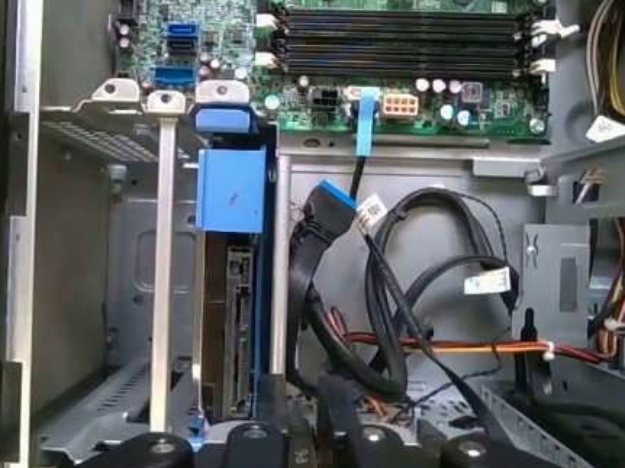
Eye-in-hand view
- Checking: how far is the blue handle near x=232, y=189 from my camera right now? Measure in centimetres. Use a full sentence.
- In this image, the depth of the blue handle near x=232, y=189 is roughly 18.3 centimetres.
- Check if pixel x=327, y=136 is closer to camera than pixel x=32, y=180.
- No
- What margin of depth does pixel x=306, y=93 have over pixel x=15, y=132? Measure in centimetres. Use a full sentence.
- Behind pixel x=15, y=132, at a greater camera distance, sits pixel x=306, y=93, by 15.7 centimetres.
- Looking at this photo, what's the depth of the disk near x=232, y=320? Measure in centimetres. Use a full sentence.
- In this image, the depth of the disk near x=232, y=320 is roughly 18.8 centimetres.
- Which one is deeper in the image, pixel x=577, y=368 or pixel x=147, y=128? Use a full sentence.
- Of the two, pixel x=147, y=128 and pixel x=577, y=368, the farther is pixel x=577, y=368.
